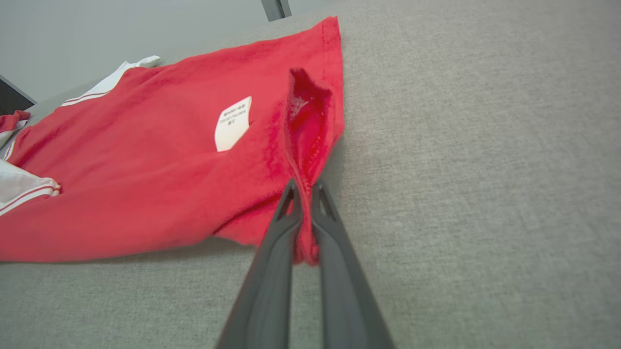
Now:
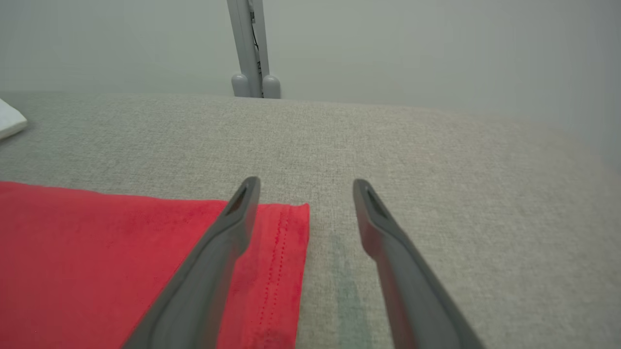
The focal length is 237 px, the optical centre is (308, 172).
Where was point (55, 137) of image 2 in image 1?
[176, 60]
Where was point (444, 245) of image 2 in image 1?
[425, 24]
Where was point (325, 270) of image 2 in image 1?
[353, 48]
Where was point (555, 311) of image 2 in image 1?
[501, 29]
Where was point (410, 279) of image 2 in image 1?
on the gripper
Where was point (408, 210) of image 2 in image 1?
[401, 18]
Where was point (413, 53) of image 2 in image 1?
out of view
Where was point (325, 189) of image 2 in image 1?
[346, 25]
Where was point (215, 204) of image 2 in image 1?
[285, 38]
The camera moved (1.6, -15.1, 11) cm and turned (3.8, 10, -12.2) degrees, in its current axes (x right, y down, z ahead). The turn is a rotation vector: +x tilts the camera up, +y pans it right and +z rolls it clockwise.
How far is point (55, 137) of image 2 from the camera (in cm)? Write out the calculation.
Match in image 1: (176, 60)
Lens distortion: too large to triangulate
Estimated depth ≈ 20.0 cm
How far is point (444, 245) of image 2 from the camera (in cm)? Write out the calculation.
Match in image 1: (425, 24)
Lens distortion: small
With the camera's turn undone = (425, 24) rotated by (-3.8, -10, 12.2) degrees = (398, 75)
Parallax in y = 75 − 245 = -170 px
Pixels from centre = 75 − 172 = -97 px
Depth = (focal length × move down − pixels from centre × move ahead) / parallax = (237 × (-15.1) − (-97) × 11) / (-170) = (-3578.7 − (-1067)) / (-170) = -2511.7 / (-170) = 14.8 cm
